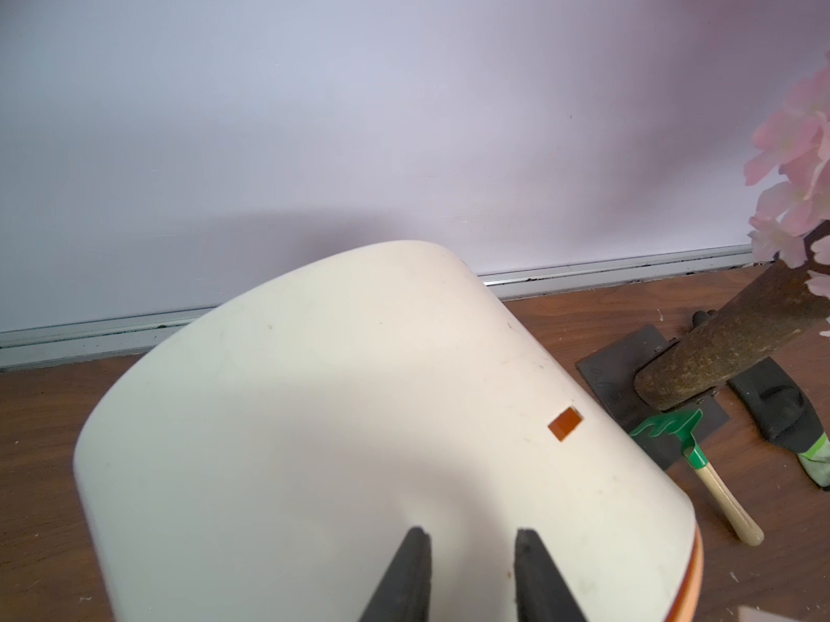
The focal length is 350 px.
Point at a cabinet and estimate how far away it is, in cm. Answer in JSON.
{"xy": [319, 403], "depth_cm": 12.5}
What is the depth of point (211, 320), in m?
0.134
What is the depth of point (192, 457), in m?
0.117
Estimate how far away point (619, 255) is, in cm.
51.2
